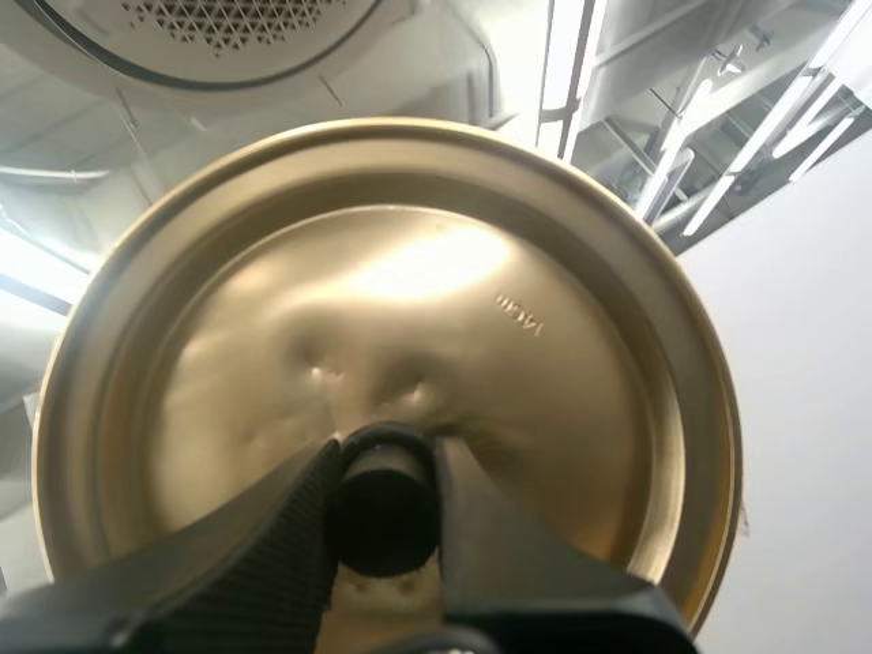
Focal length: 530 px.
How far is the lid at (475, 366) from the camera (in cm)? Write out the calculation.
Real span: about 16.6 cm
Opposite edges: (65, 335), (729, 386)
Apparent span = sqrt((729 - 65)^2 + (386 - 335)^2) = 666 px
Distance from the camera = focal length * real span / apparent span = 530 * 16.6 / 666 = 13.2 cm
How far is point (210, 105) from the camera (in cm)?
126.8
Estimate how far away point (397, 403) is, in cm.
14.3
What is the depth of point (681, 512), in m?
0.138
